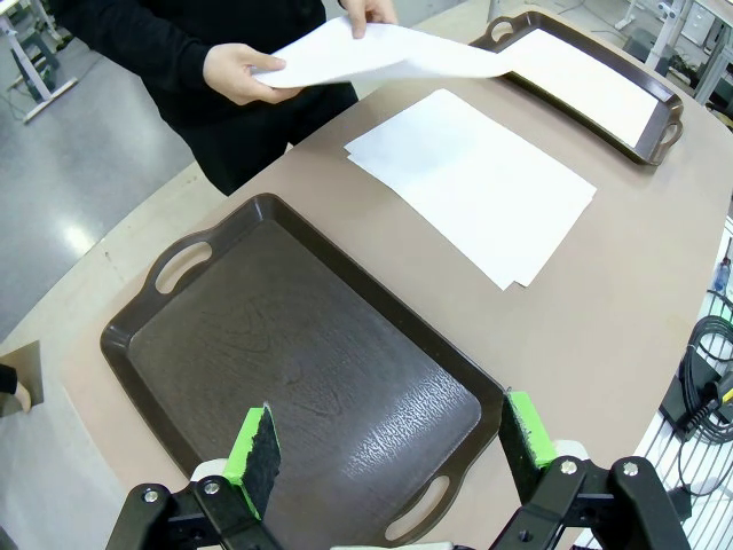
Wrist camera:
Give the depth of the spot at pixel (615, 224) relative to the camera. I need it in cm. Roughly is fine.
50 cm
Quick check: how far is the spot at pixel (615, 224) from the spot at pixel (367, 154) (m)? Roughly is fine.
0.37 m
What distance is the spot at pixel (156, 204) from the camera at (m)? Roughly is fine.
1.67 m
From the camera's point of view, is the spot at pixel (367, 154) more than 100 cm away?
nope
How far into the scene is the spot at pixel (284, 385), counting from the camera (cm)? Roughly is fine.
42 cm
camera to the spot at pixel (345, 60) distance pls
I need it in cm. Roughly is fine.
42 cm
